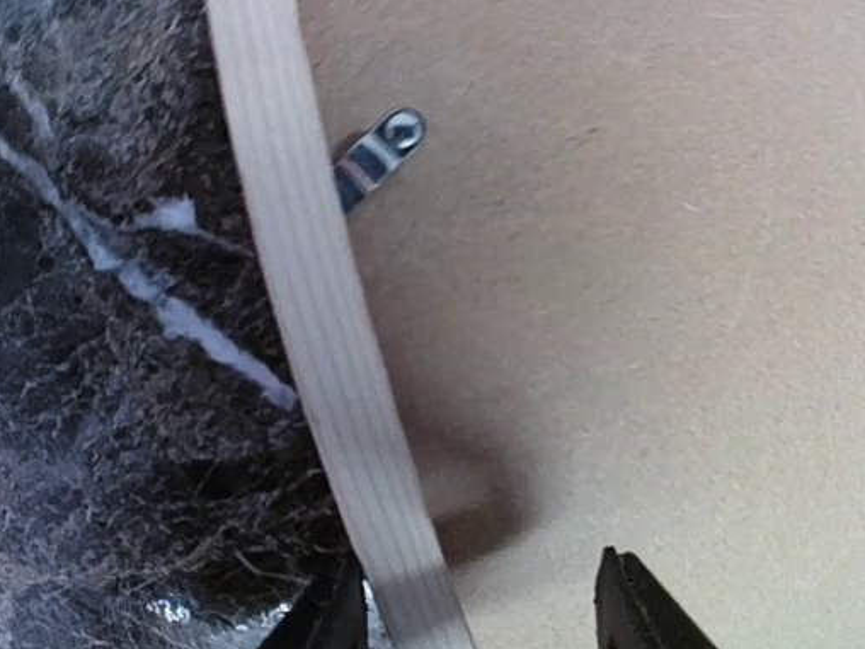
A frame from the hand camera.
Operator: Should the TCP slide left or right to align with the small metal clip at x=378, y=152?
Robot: left
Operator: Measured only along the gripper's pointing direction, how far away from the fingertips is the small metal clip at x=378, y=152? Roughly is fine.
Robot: roughly 4cm
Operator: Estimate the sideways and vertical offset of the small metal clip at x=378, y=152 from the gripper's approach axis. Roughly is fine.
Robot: 2cm left, then 6cm up
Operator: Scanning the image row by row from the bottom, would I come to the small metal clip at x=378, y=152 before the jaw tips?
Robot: no
